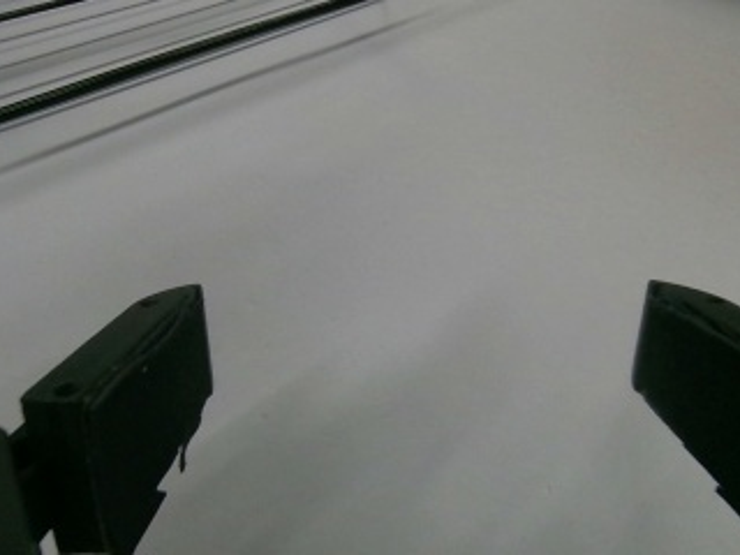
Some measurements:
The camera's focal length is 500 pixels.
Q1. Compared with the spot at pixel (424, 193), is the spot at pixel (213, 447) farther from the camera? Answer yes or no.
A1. no

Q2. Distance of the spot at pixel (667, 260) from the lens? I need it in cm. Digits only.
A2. 17.0

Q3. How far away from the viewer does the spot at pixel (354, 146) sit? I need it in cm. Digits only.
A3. 18.9

